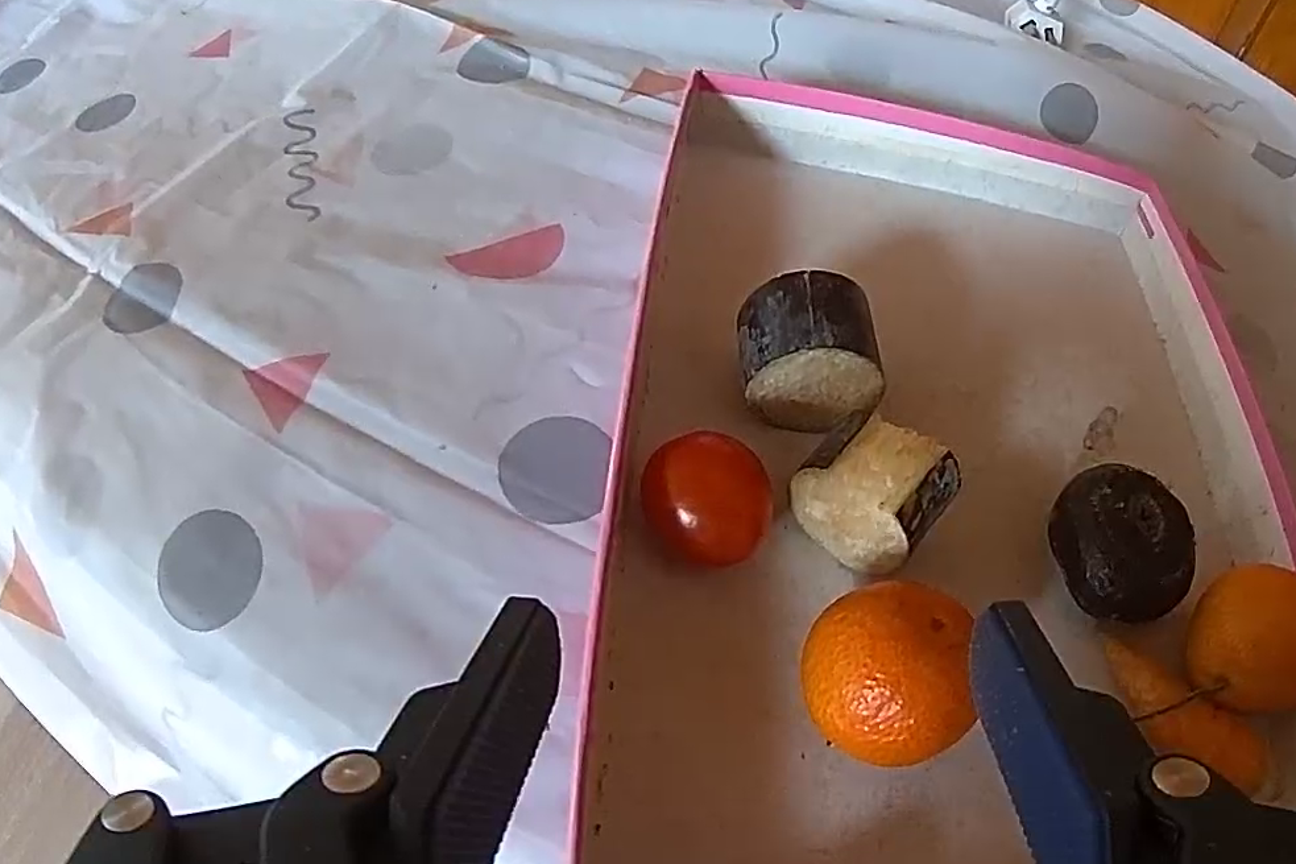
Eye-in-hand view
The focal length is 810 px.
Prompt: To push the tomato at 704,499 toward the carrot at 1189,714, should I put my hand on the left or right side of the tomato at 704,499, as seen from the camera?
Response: Left

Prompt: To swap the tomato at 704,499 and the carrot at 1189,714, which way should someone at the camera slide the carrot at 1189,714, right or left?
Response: Left

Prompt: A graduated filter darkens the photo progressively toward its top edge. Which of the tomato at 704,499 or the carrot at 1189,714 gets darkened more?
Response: The tomato

